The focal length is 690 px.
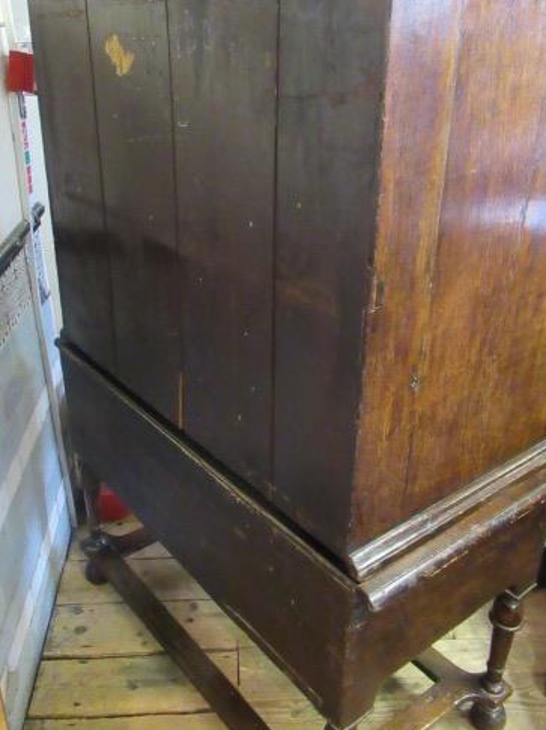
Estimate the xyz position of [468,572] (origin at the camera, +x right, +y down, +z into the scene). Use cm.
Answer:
(26, 28, 94)

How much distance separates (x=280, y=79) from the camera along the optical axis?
0.62m

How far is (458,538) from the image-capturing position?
839 mm

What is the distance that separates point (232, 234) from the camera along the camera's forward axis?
2.47ft

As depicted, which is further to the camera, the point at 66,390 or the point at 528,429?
the point at 66,390

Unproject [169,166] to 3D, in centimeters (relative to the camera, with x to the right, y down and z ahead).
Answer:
(-12, -24, 81)

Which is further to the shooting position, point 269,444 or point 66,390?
point 66,390

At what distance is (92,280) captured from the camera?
108 centimetres

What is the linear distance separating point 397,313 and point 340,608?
1.16 ft

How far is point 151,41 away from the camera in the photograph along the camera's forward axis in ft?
2.53

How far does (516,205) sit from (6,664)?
3.69 feet

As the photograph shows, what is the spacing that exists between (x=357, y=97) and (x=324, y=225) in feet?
0.39

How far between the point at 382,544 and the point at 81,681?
0.89 metres

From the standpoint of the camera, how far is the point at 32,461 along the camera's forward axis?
4.68ft

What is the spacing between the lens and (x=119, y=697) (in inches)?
53.5

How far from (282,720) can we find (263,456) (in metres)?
0.75

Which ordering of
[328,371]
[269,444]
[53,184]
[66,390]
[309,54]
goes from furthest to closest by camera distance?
[66,390] → [53,184] → [269,444] → [328,371] → [309,54]

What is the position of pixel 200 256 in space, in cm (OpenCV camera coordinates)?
(-9, -13, 82)

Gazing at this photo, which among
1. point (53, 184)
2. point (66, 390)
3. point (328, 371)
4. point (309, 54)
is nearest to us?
point (309, 54)

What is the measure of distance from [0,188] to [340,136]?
824 mm

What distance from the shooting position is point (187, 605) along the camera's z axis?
5.14 feet

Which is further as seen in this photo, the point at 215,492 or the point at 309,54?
the point at 215,492

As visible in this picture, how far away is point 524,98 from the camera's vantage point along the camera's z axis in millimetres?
650
